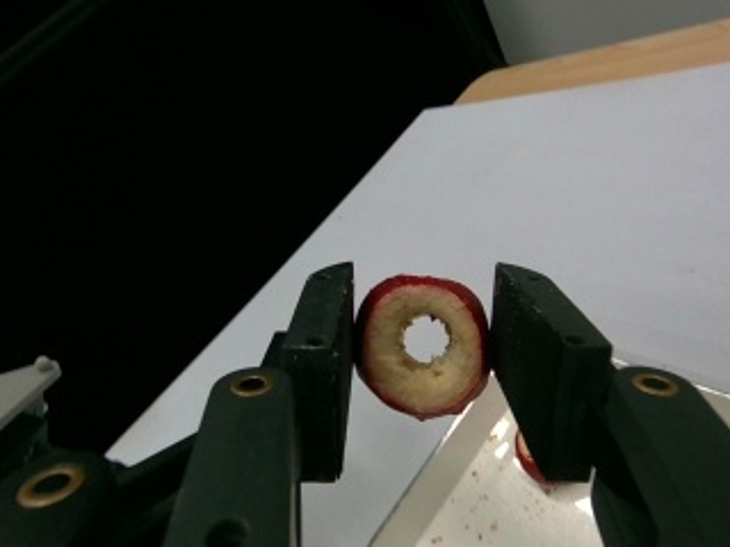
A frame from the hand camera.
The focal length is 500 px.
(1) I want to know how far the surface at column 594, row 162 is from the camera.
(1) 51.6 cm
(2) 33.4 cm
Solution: 2
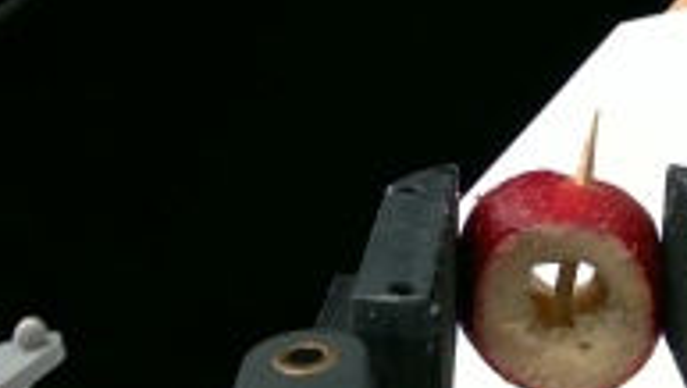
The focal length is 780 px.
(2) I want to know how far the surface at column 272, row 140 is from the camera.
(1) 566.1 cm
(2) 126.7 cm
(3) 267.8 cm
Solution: 2
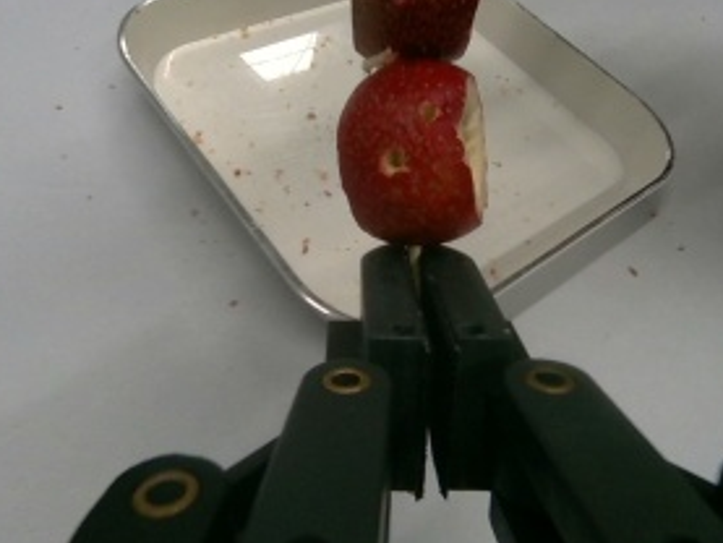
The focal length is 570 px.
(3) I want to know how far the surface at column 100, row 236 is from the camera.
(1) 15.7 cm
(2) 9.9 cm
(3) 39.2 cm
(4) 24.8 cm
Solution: 1
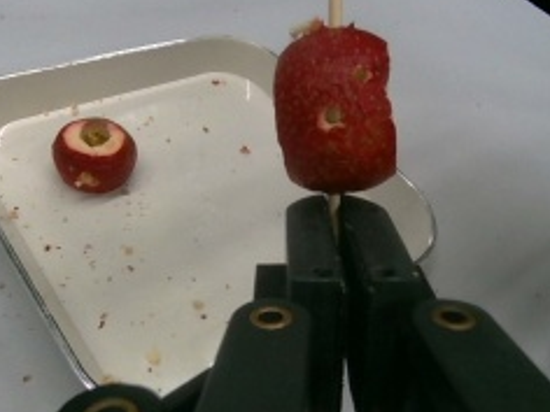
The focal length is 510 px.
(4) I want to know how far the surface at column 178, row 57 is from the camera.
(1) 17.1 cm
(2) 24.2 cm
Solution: 2
